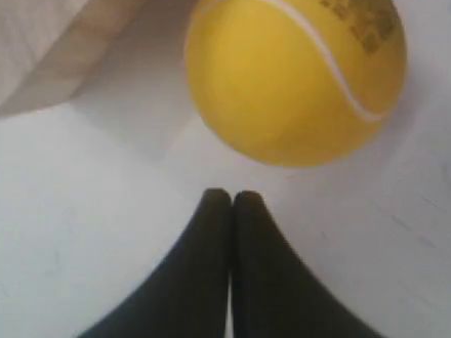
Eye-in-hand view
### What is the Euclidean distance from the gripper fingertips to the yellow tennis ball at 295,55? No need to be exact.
Approximately 5 cm

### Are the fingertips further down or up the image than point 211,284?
Up

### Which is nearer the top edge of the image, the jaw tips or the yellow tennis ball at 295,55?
The yellow tennis ball at 295,55

